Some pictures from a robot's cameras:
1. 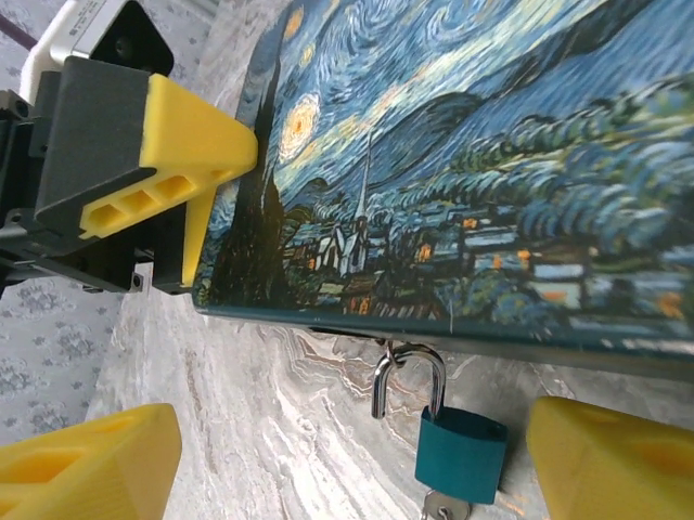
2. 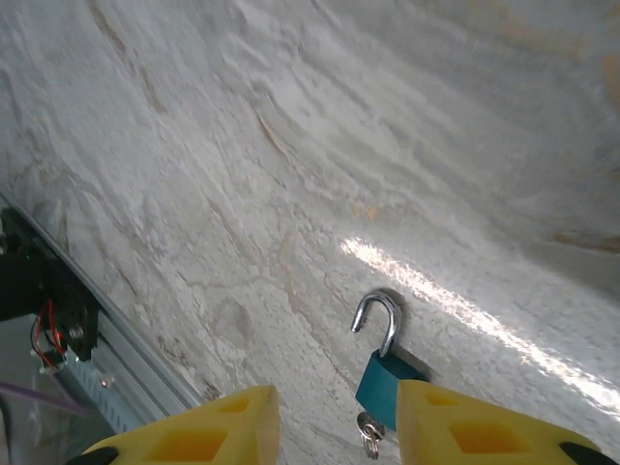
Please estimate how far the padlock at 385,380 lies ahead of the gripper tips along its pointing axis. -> 5.1 cm
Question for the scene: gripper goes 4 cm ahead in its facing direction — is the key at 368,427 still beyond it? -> yes
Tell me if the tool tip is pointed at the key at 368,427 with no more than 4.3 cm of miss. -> no
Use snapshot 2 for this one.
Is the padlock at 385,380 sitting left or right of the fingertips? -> right
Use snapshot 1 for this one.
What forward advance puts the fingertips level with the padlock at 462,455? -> 1.3 cm
